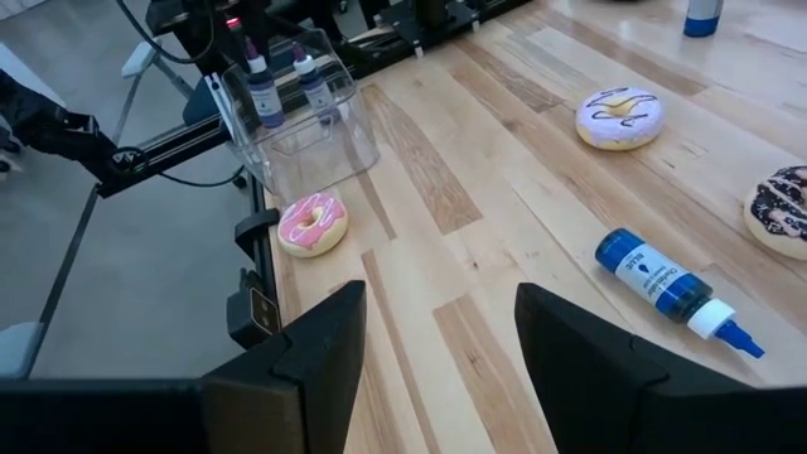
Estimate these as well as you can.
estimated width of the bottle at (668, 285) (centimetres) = 3
